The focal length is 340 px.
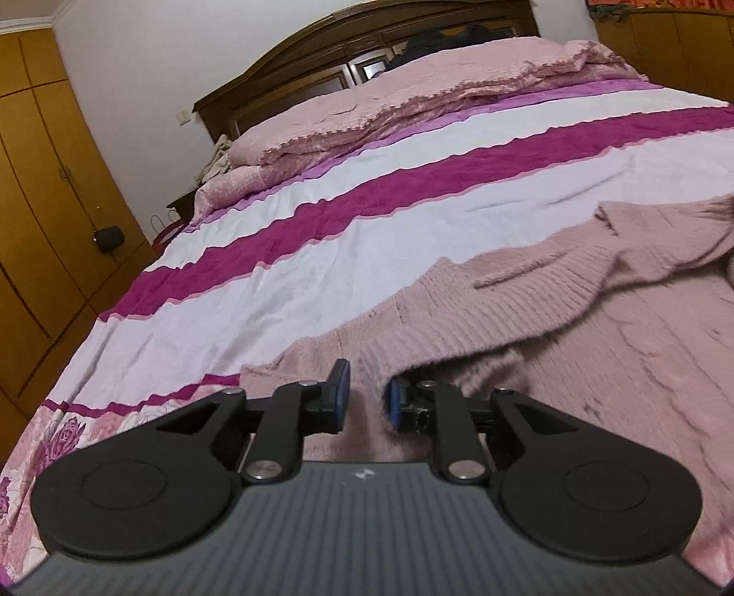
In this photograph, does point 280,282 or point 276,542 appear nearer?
point 276,542

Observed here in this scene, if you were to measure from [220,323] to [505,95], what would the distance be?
38.88 inches

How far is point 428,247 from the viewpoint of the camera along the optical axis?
0.989 feet

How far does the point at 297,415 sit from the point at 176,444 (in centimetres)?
3.3

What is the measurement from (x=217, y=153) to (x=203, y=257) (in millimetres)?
1294

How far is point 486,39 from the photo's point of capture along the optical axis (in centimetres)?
115.6

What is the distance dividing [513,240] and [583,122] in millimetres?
436

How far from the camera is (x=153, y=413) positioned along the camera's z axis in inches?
9.64

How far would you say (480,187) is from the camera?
1.218 feet

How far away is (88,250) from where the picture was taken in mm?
1671

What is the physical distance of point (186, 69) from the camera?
63.69 inches

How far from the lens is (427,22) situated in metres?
1.469

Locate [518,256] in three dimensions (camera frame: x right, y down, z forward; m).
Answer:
(0.111, -0.023, 0.234)

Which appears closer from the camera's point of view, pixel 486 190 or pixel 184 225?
pixel 486 190

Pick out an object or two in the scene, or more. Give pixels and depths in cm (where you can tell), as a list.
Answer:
- piled pink quilt (413, 92): 87.9 cm
- pink ribbed knit sweater (574, 321)

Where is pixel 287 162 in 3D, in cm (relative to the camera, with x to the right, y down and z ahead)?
(-23.0, -36.2, 92.6)

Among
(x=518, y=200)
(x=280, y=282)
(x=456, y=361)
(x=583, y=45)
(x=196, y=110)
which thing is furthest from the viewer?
(x=196, y=110)

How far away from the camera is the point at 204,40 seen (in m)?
1.522
